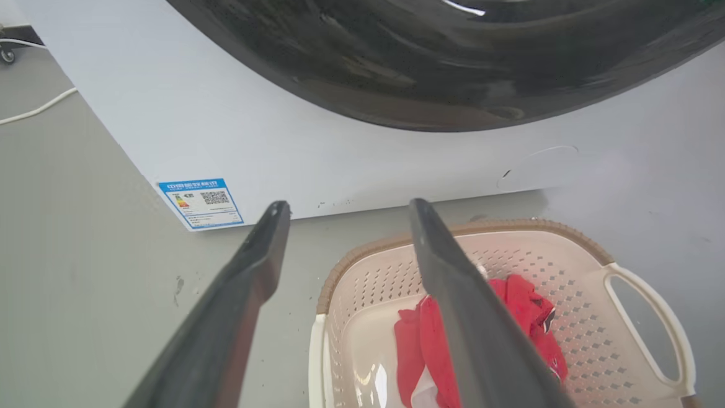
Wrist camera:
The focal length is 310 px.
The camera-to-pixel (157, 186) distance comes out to 320 millimeters.
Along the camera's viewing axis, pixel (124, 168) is 506 millimeters out.
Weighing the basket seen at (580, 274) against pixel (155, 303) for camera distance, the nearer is the basket seen at (580, 274).
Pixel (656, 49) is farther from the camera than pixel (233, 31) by 56 millimeters.
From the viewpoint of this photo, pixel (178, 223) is 460 millimeters away.
